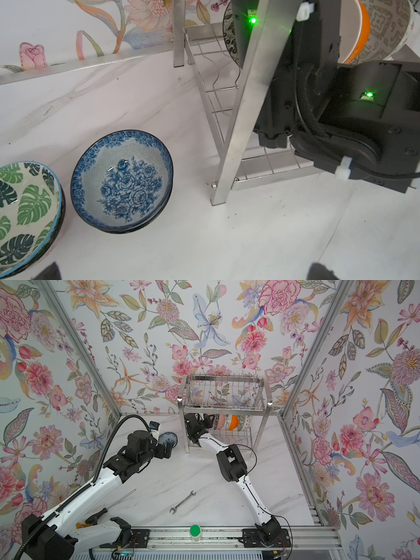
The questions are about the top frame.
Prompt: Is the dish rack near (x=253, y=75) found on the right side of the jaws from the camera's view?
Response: Yep.

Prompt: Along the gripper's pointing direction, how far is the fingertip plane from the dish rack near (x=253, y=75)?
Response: Roughly 3.8 inches.

